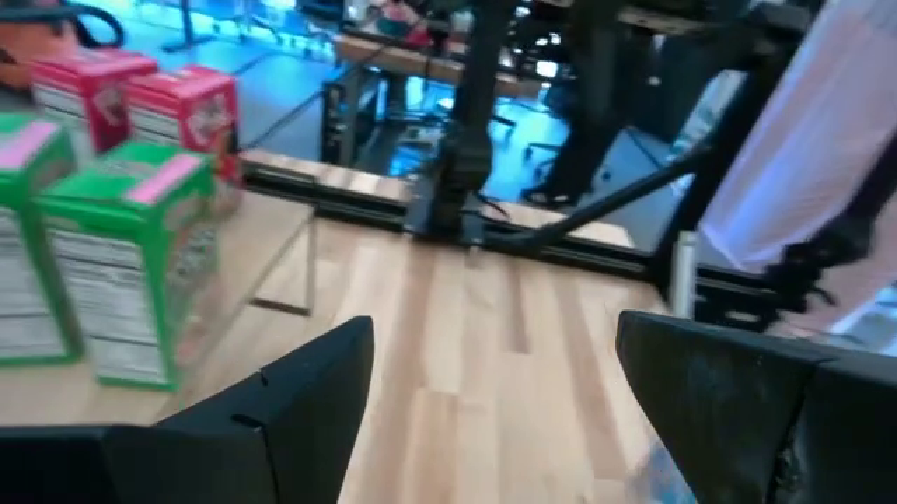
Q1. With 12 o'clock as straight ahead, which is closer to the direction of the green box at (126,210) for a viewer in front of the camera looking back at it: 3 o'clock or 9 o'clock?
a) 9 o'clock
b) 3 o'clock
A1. b

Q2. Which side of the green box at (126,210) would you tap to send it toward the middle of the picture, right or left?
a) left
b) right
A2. a

